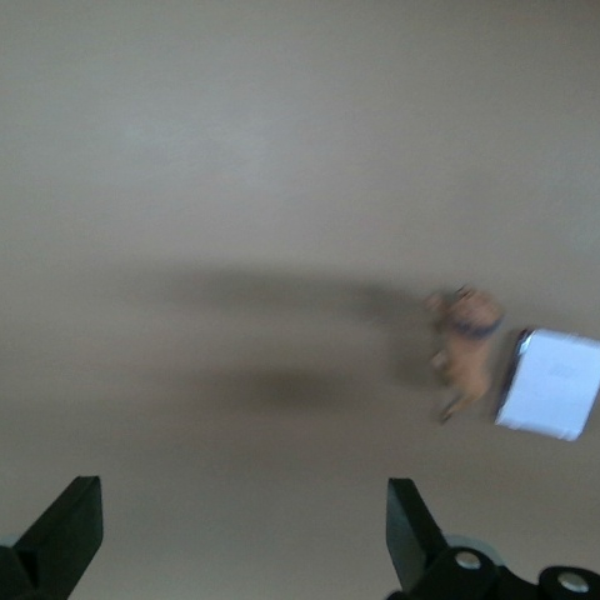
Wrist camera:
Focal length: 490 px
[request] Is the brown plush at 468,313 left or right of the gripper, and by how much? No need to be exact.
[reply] Maybe 15 cm right.
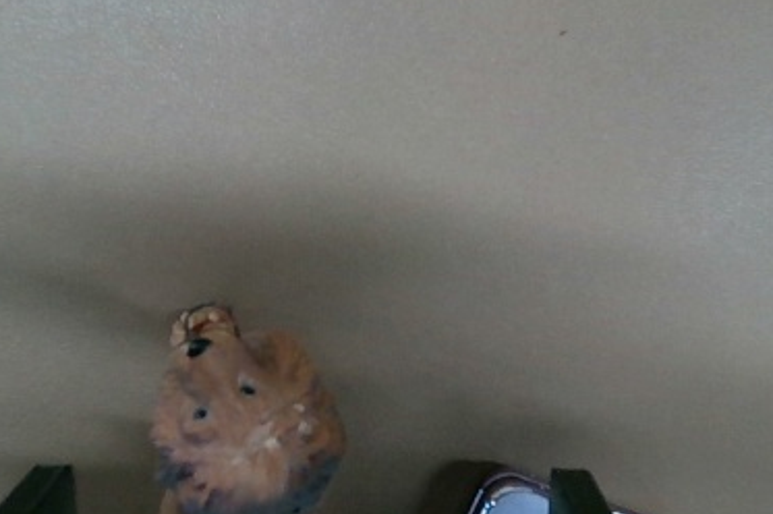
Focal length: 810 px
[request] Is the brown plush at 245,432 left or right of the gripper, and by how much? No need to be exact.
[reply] Maybe 1 cm left.
